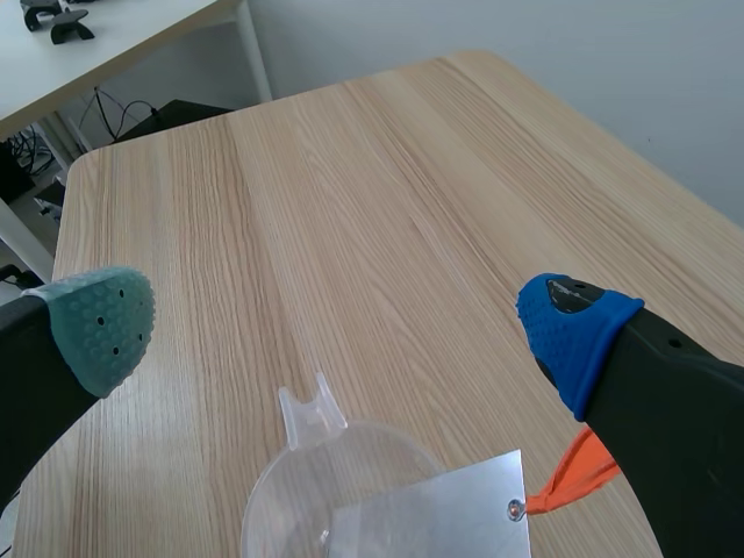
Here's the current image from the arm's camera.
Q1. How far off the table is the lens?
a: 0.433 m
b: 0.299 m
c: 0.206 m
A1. b

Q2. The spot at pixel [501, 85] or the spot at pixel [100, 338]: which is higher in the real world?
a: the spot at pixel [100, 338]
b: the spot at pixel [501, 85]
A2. a

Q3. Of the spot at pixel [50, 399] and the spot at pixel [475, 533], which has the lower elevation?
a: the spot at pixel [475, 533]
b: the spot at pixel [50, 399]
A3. a

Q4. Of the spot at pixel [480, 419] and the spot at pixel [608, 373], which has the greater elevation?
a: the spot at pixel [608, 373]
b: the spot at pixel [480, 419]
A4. a

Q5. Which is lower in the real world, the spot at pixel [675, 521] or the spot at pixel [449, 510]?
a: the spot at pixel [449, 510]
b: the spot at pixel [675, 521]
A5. a

